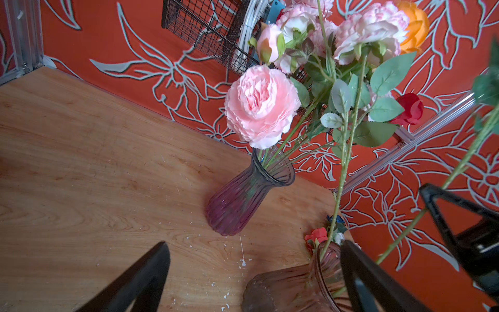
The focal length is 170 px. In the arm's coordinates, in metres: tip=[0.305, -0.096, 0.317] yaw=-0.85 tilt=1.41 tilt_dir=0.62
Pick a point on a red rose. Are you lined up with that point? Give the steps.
Red rose: at (409, 101)
Spot straight below the gripper: below the picture
Offset right in the picture ≈ 0.244 m
Offset up in the picture ≈ 0.244 m
Picture right, in the arm's axes = (cos(yaw), sin(yaw)) = (cos(-0.85), sin(-0.85)) = (0.660, -0.751)
Picture up, in the arm's axes = (-sin(yaw), cos(yaw)) = (0.751, 0.660)
Move = offset right · picture right + offset up · picture up = 0.244 · (0.660, -0.751) + 0.244 · (0.751, 0.660) = (0.344, -0.022) m
New position = tip + move = (0.305, -0.096) + (0.344, -0.022) = (0.649, -0.118) m
Distance to move = √(0.344² + (-0.022)²) = 0.345 m
Lined up (within 0.02 m)? 0.345 ≥ 0.02, so no
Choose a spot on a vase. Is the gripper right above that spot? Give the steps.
Vase: at (232, 205)
Spot straight below the gripper: below the picture
Offset right in the picture ≈ 0.084 m
Offset up in the picture ≈ 0.183 m
Picture right, in the arm's axes = (cos(yaw), sin(yaw)) = (cos(-0.85), sin(-0.85)) = (0.660, -0.751)
Picture up, in the arm's axes = (-sin(yaw), cos(yaw)) = (0.751, 0.660)
Move = offset right · picture right + offset up · picture up = 0.084 · (0.660, -0.751) + 0.183 · (0.751, 0.660) = (0.193, 0.058) m
New position = tip + move = (0.305, -0.096) + (0.193, 0.058) = (0.498, -0.038) m
Distance to move = √(0.193² + 0.058²) = 0.202 m
Lined up (within 0.02 m)? 0.202 ≥ 0.02, so no
